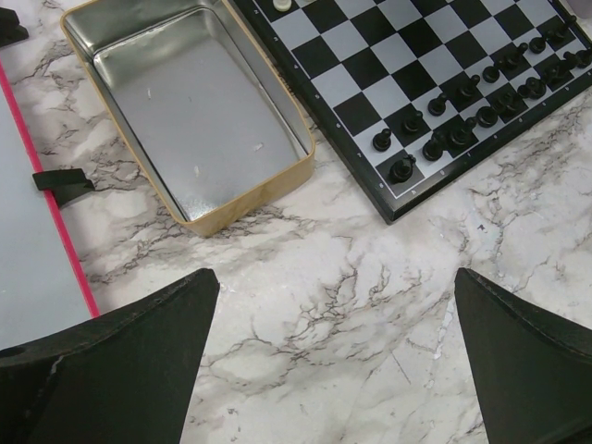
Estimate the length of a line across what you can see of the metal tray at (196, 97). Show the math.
True size ≈ 13.4 cm
Opposite edges: (121, 133), (263, 54)
Apparent size = √((263 - 121)² + (133 - 54)²) = 162 px
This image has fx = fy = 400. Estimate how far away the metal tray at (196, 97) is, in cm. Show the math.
Distance from the camera = focal length · true size / apparent size = 400 · 13.4 / 162 = 33.1 cm
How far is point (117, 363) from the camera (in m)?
0.086
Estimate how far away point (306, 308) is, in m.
0.325
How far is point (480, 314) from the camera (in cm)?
12.0
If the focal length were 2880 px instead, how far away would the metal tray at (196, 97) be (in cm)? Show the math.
Distance from the camera = focal length · true size / apparent size = 2880 · 13.4 / 162 = 238.2 cm
